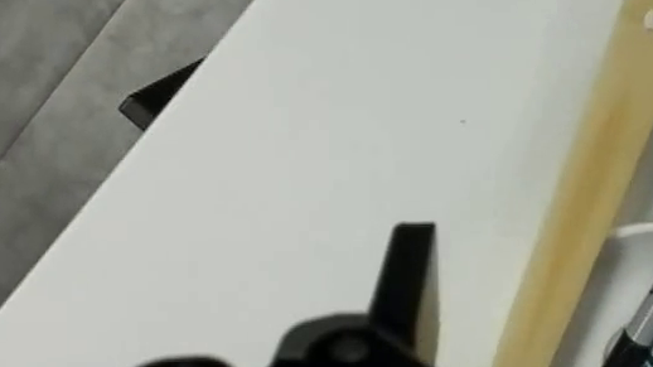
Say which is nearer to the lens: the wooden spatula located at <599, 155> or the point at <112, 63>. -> the wooden spatula located at <599, 155>
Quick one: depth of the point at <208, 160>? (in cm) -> about 35.0 cm
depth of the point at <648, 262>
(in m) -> about 0.326 m
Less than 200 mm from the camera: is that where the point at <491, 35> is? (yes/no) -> no
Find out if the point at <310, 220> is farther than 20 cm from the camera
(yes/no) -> yes
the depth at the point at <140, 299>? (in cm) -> about 37.2 cm
